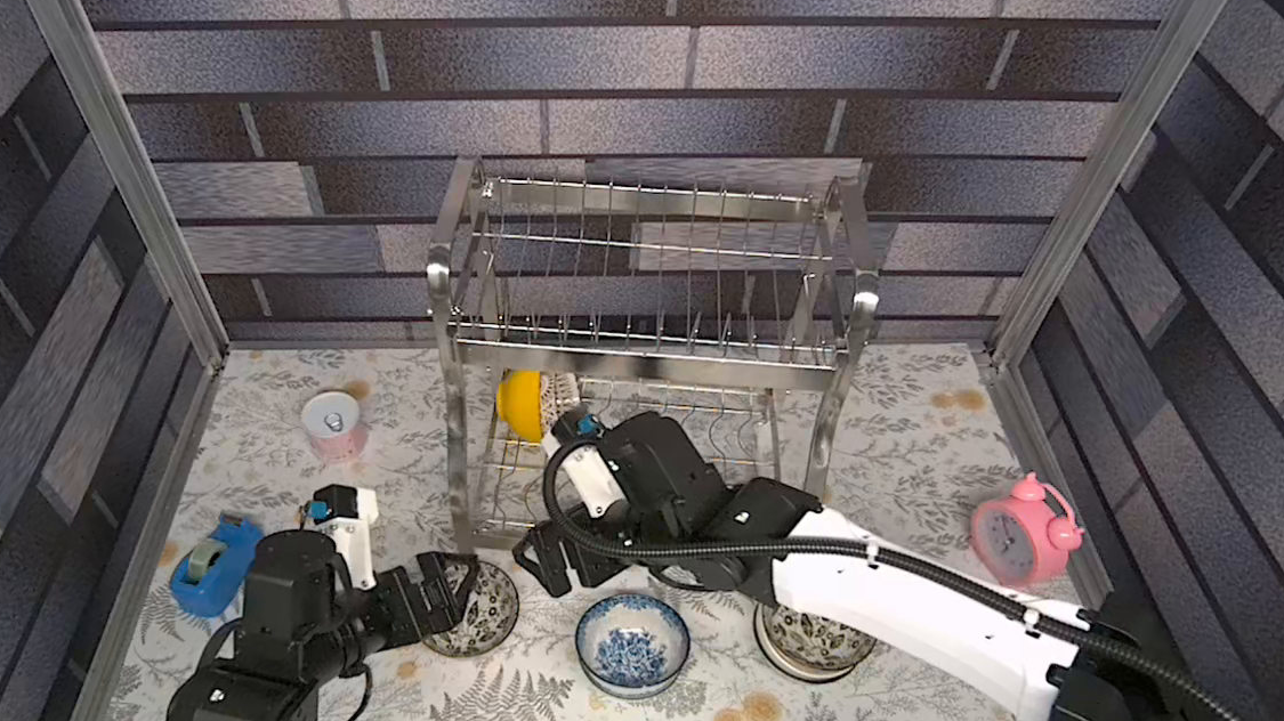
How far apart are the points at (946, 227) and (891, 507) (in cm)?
39.6
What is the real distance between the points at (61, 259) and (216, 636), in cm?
55.9
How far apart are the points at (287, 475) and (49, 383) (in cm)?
29.8
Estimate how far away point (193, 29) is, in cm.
91.1
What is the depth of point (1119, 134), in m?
0.979
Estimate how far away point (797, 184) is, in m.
1.071
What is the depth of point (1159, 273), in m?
0.954
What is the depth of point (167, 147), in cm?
102.2
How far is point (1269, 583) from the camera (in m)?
0.797
